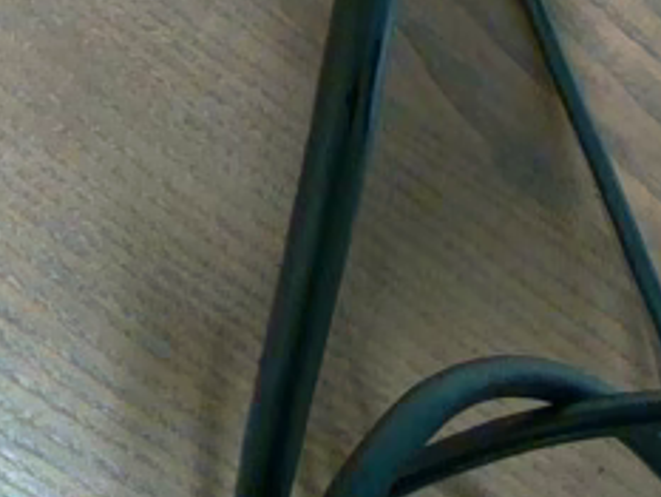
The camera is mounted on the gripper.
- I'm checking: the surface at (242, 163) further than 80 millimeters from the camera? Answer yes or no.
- yes
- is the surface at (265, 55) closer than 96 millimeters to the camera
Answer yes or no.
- no
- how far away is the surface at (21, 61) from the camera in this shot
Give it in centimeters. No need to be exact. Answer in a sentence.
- From the lens, the surface at (21, 61) is about 18 centimeters away.
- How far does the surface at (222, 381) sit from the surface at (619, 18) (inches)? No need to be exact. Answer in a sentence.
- The distance of the surface at (619, 18) from the surface at (222, 381) is about 5 inches.
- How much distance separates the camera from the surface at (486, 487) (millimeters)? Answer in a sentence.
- From the lens, the surface at (486, 487) is about 198 millimeters away.
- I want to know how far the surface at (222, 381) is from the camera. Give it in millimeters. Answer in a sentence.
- From the viewpoint of this photo, the surface at (222, 381) is 185 millimeters away.
